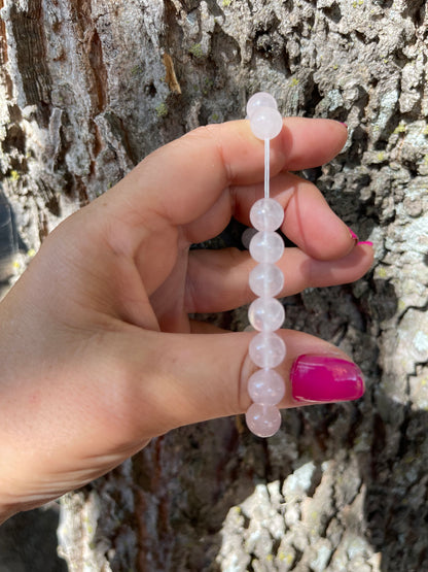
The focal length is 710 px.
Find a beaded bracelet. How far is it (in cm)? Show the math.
Location: (264, 283)
Edges: (261, 92), (264, 435)
Span in the image = √((264 - 261)² + (435 - 92)²) = 343 px
Actual span ≈ 7.9 cm
Depth = focal length × actual span / span in the image = 710 × 7.9 / 343 = 16.4 cm
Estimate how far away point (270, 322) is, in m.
0.162
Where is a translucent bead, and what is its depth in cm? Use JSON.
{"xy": [265, 387], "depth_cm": 15.6}
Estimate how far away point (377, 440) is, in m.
0.207
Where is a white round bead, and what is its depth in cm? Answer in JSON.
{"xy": [266, 246], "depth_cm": 16.7}
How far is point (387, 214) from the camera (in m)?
0.194
